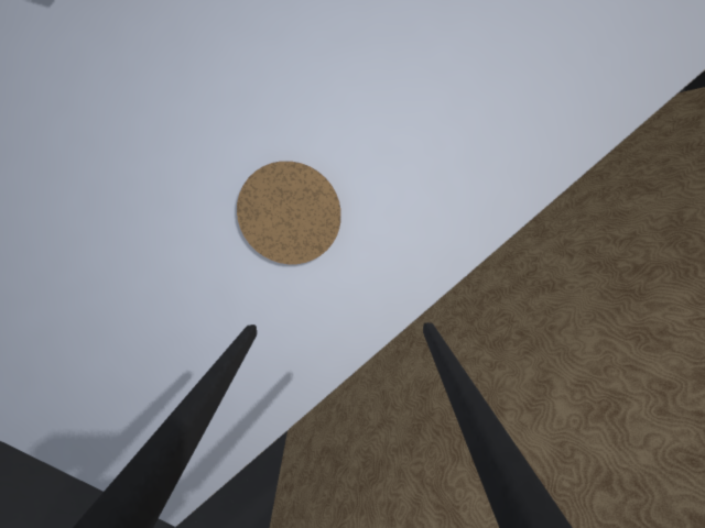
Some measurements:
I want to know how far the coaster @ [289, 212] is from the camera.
around 10.3 in
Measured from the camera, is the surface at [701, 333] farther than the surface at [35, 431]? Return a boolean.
false
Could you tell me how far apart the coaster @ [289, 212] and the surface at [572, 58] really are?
around 10.6 in
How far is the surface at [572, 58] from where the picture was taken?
around 9.4 in
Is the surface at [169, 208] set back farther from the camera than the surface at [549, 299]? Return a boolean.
false
